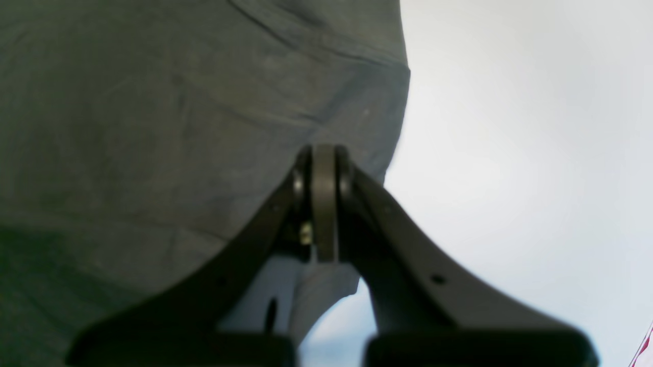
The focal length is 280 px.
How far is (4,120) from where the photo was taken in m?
0.141

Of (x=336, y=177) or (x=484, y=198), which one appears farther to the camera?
(x=484, y=198)

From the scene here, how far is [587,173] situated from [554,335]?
1.016 ft

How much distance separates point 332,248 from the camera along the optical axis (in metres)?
0.096

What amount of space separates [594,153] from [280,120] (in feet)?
0.961

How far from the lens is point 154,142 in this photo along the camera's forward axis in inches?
6.35

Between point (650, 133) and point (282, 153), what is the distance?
14.75 inches

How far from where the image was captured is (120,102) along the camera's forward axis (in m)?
0.155

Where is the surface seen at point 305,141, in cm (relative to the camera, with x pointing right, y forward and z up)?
(-1.4, 18.5, 2.8)

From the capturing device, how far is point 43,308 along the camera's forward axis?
0.155 meters

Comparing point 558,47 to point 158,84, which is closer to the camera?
point 158,84

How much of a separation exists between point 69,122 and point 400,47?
0.674 feet

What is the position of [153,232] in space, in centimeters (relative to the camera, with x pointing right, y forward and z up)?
(-10.3, 16.5, -2.9)

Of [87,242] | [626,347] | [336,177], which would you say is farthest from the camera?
[626,347]

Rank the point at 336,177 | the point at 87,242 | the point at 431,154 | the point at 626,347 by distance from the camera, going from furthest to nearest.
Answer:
the point at 626,347 > the point at 431,154 > the point at 87,242 > the point at 336,177

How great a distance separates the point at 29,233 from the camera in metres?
0.148

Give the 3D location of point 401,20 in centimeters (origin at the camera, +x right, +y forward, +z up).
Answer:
(5.1, 19.3, 11.4)

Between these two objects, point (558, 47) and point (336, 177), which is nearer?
point (336, 177)

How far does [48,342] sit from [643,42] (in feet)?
1.734

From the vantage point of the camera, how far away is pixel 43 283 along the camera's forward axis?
0.501 feet

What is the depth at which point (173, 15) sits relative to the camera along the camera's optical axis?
0.157m

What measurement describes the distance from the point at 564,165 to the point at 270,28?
0.275m

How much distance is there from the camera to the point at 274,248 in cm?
7.0
